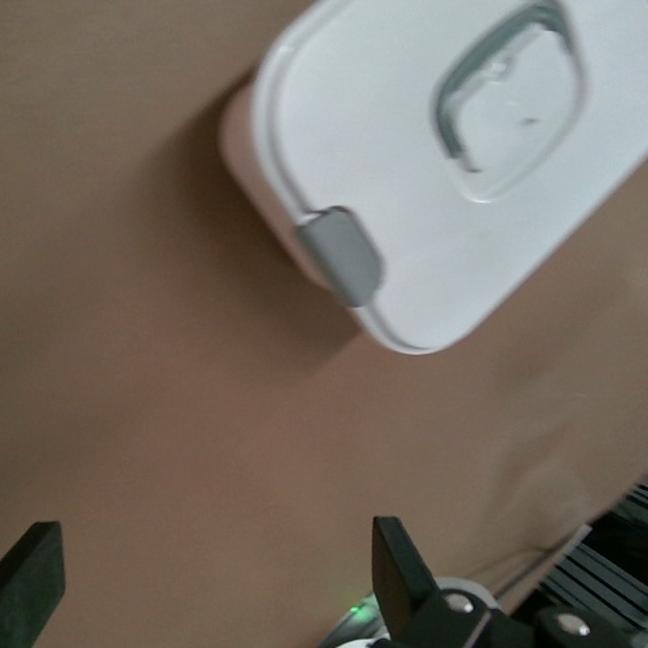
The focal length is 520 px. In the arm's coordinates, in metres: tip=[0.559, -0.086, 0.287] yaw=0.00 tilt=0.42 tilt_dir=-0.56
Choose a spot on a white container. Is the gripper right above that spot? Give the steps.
White container: at (419, 145)
Going straight down, the gripper lands at: (113, 307)
Error right in the picture ≈ 0.179 m
Error up in the picture ≈ 0.119 m
Picture right, in the arm's axes = (cos(yaw), sin(yaw)) = (cos(0.00), sin(0.00)) = (1.000, 0.000)
Picture up, in the arm's axes = (-sin(yaw), cos(yaw)) = (0.000, 1.000)
Move = error right * picture right + error up * picture up = 0.179 * (1.000, 0.000) + 0.119 * (0.000, 1.000) = (0.179, 0.119) m
New position = tip + move = (0.559, -0.086) + (0.179, 0.119) = (0.738, 0.033) m
Length of the move = sqrt(0.179^2 + 0.119^2) = 0.215 m
Lined up (within 0.02 m)? 0.215 >= 0.02, so no
